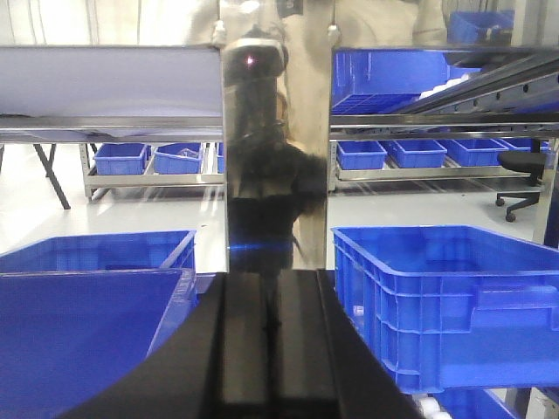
Looking at this photo, what's the depth of the shiny steel post @ (x=275, y=157), in inches?
8.7 inches
Looking at this photo, what's the depth of the spot at pixel (x=178, y=45), in inches?
9.0 inches
Looking at this photo, what's the depth of the spot at pixel (x=303, y=44), in inches?
8.2 inches
Looking at this photo, what's the depth of the spot at pixel (x=167, y=20), in inches?
8.1 inches
Looking at this photo, what's the depth of the spot at pixel (x=500, y=351), in inches?
21.3 inches
Looking at this photo, what's the depth of the spot at pixel (x=392, y=349), in inches?
22.0 inches
How far back from the lens is the spot at pixel (x=141, y=25), in inches?
8.4 inches
camera to the spot at pixel (x=506, y=16) distance pls
(Unit: inches)
8.0 inches
